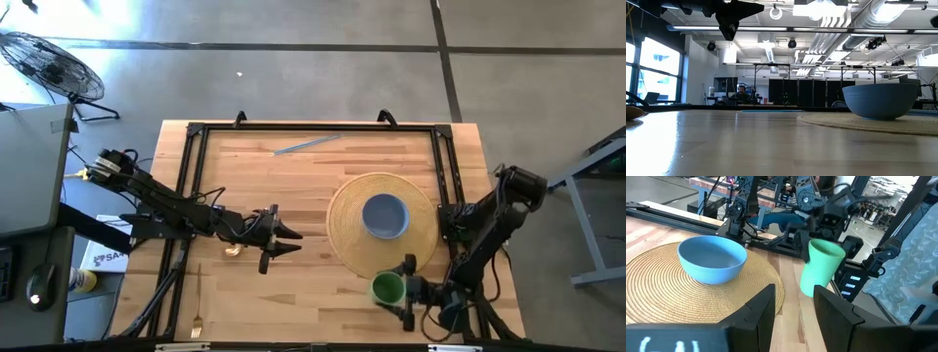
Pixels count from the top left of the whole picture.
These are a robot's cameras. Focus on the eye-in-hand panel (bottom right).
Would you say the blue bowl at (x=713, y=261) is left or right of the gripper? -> Left.
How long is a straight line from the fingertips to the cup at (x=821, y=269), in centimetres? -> 22.8 cm.
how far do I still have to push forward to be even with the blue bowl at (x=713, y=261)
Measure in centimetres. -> 30.1 cm.
